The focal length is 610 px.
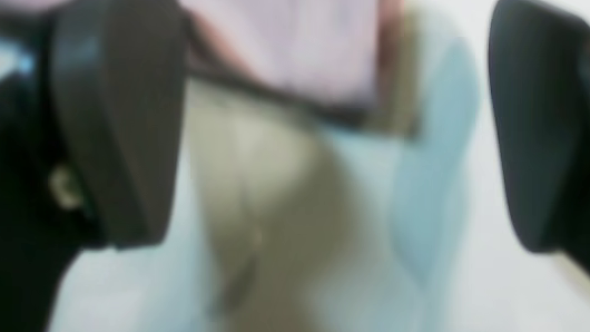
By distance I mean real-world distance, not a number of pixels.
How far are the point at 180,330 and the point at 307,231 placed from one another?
0.104ft

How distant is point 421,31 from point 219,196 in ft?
0.171

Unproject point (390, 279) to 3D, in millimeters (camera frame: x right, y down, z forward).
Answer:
(19, 22, 124)

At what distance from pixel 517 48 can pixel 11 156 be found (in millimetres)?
71

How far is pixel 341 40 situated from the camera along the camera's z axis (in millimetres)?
120

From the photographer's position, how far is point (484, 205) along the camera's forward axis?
121 mm

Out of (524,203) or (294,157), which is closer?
(524,203)

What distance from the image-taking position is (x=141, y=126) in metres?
0.086

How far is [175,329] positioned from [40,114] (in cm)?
6.5

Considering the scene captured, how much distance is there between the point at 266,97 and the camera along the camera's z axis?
12.4cm

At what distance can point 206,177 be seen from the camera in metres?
0.125

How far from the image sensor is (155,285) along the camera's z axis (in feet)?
0.421

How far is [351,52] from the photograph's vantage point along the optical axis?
0.120 metres

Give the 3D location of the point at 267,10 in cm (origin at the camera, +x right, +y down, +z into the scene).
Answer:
(-0.5, -3.2, 12.2)

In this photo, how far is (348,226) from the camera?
0.123m

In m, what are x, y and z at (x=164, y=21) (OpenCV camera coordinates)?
(-0.020, -0.023, 0.095)

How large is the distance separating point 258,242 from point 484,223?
1.77 inches

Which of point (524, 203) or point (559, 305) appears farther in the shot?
point (559, 305)

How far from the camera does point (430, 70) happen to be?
11.9 centimetres

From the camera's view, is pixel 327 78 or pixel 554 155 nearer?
pixel 554 155

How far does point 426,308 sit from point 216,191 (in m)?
0.048
